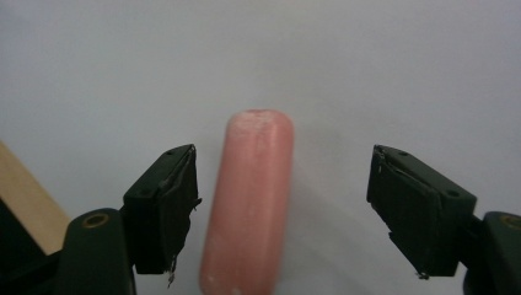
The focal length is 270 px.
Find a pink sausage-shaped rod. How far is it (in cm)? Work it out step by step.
Position in the image: (245, 236)
Edges: (214, 198), (285, 210)
Size in the image = √((285 - 214)² + (210 - 198)²) = 72 px
Physical size ≈ 2.9 cm
Distance = focal length × physical size / size in the image = 270 × 2.9 / 72 = 10.9 cm
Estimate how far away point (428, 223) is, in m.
0.068
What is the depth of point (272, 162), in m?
0.107
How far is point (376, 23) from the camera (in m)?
0.185
